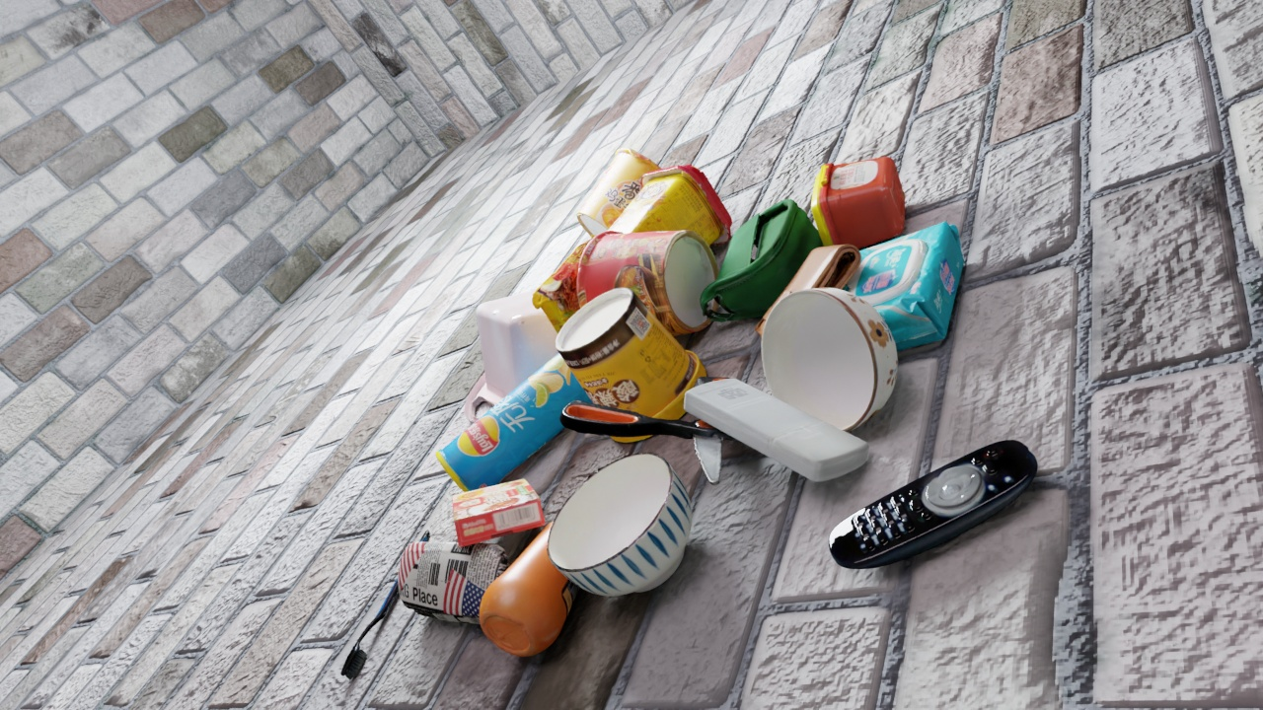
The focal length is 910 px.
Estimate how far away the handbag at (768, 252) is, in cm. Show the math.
Edges: (802, 209), (711, 319)
Real size ~ 15.0 cm
Apparent size = sqrt((802 - 711)**2 + (319 - 209)**2) = 143 px
Depth = focal length * real size / apparent size = 910 * 15.0 / 143 = 95.5 cm
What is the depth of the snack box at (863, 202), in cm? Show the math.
Edges: (810, 203), (905, 203)
Real size ~ 9.4 cm
Apparent size = 905 - 810 = 95 px
Depth = focal length * real size / apparent size = 910 * 9.4 / 95 = 90.0 cm
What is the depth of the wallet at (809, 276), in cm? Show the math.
Edges: (757, 325), (858, 267)
Real size ~ 10.5 cm
Apparent size = sqrt((858 - 757)**2 + (325 - 267)**2) = 116 px
Depth = focal length * real size / apparent size = 910 * 10.5 / 116 = 82.4 cm
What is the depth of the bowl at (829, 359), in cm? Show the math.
Edges: (838, 288), (839, 429)
Real size ~ 10.9 cm
Apparent size = sqrt((839 - 838)**2 + (429 - 288)**2) = 141 px
Depth = focal length * real size / apparent size = 910 * 10.9 / 141 = 70.3 cm
